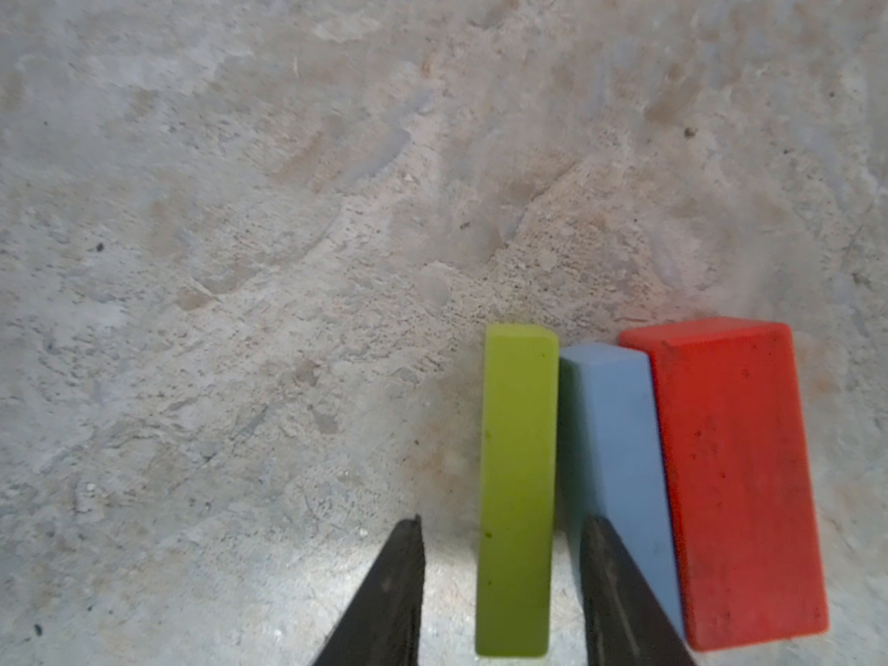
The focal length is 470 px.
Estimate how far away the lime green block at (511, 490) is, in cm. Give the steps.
True size: about 1.5 cm
Opposite edges: (481, 490), (554, 492)
Size in the image = sqrt((554 - 481)^2 + (492 - 490)^2) = 73 px
Distance from the camera = focal length * true size / size in the image = 470 * 1.5 / 73 = 9.7 cm
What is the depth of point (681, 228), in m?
0.128
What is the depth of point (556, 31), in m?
0.129
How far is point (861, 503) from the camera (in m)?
0.128
